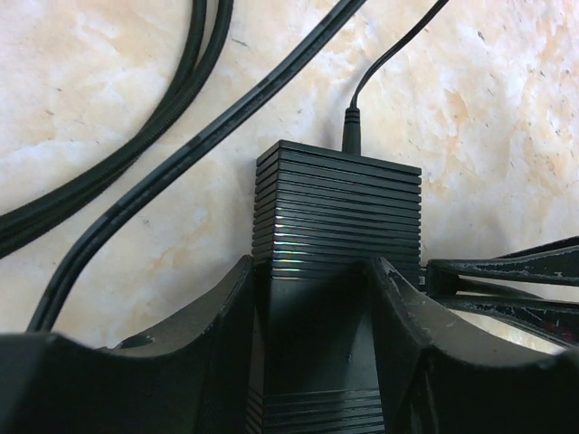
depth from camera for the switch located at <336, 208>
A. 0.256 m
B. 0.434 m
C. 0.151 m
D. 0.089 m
C
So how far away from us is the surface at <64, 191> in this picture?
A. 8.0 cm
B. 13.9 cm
B
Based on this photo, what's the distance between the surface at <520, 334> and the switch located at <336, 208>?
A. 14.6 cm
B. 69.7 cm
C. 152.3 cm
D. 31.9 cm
A
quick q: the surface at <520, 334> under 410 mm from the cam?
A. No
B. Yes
B
